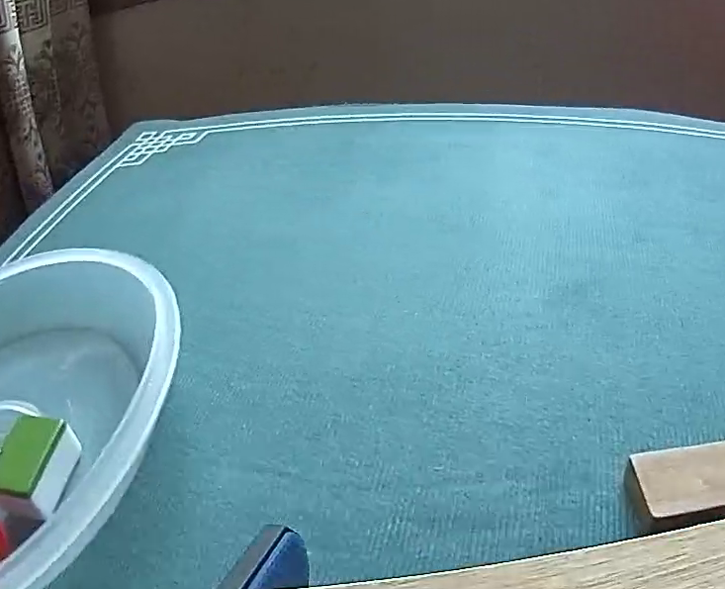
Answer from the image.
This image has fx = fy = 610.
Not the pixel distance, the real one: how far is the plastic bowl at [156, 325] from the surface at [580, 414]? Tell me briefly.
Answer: About 17.6 centimetres apart.
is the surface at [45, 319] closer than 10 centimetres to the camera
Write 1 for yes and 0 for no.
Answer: 0
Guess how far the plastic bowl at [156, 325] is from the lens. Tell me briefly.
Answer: Maybe 24.7 centimetres.
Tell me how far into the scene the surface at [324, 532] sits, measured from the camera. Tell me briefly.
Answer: Around 19.5 centimetres.
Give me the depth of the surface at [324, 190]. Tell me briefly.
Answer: Looks like 40.1 centimetres.
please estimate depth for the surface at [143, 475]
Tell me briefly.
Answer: I'd estimate 22.7 centimetres.
